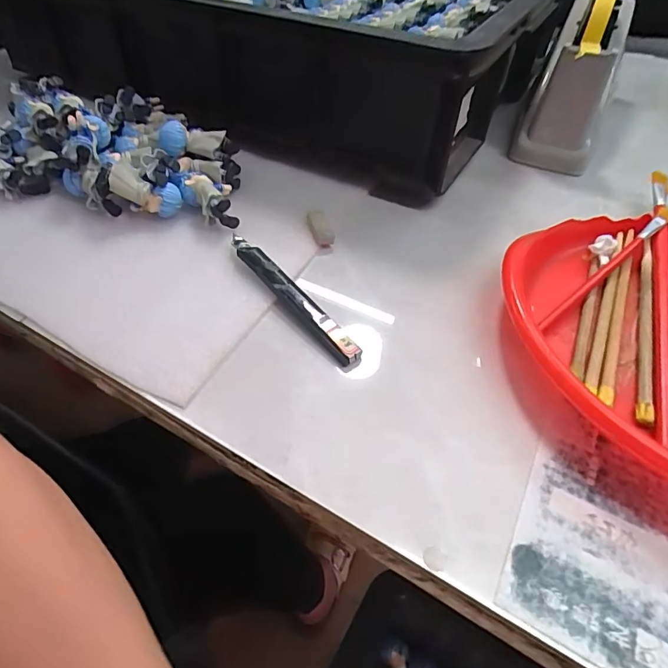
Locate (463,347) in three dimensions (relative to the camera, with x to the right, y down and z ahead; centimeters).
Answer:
(8.2, 0.8, 29.7)

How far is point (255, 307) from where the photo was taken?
306 mm

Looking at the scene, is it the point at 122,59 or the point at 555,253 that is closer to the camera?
the point at 555,253

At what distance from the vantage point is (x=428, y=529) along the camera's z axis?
0.733 feet

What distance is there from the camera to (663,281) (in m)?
0.324

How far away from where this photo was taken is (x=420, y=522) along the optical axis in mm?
226

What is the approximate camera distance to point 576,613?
0.203 m

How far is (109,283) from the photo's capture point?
316 mm

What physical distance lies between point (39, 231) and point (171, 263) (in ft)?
0.401

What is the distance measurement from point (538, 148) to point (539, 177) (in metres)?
0.026

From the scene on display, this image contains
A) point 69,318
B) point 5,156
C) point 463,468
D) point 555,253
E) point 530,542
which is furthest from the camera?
point 5,156

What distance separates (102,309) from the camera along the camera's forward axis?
30.1 centimetres

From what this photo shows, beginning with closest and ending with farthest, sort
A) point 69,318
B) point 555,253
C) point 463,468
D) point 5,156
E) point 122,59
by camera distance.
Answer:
point 463,468, point 69,318, point 555,253, point 5,156, point 122,59

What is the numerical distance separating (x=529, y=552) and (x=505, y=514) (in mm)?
18

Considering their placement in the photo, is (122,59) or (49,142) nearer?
(49,142)

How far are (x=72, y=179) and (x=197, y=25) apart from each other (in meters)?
0.174

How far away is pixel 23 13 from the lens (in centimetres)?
47.1

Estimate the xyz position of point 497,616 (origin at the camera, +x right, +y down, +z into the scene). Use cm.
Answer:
(6.9, 12.1, 20.5)

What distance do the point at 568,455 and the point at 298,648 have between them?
61.9 centimetres

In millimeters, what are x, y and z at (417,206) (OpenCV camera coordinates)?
(71, -111, 393)

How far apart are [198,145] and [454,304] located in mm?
248

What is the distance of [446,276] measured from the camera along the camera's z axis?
0.338 meters

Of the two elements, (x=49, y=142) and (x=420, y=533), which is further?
(x=49, y=142)
